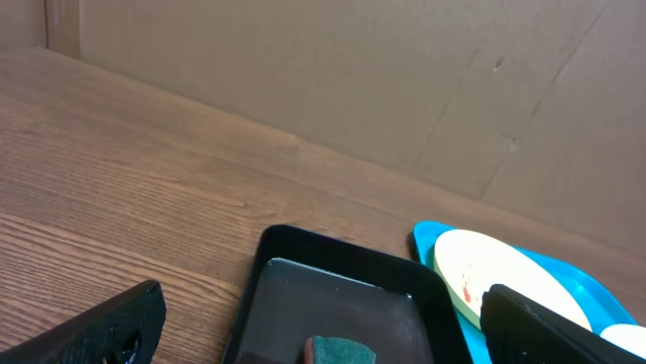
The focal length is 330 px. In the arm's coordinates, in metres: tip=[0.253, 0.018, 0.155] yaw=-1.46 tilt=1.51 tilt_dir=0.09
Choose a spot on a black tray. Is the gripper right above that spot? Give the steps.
Black tray: pixel (385, 308)
Going straight down, the gripper lands: below the image
Offset right in the image ≈ 0.123 m
Offset up in the image ≈ 0.154 m
Image right, in the arm's axes = (cos(yaw), sin(yaw)) = (cos(-1.46), sin(-1.46)) = (0.111, -0.994)
Image up, in the arm's axes = (-sin(yaw), cos(yaw)) = (0.994, 0.111)
Move = offset right · image right + offset up · image up = 0.123 · (0.111, -0.994) + 0.154 · (0.994, 0.111) = (0.167, -0.105) m
Target = tip + move = (0.253, 0.018) + (0.167, -0.105) = (0.420, -0.087) m
Length of the move = √(0.167² + (-0.105)²) = 0.197 m
Lined up (within 0.02 m)? 0.197 ≥ 0.02, so no
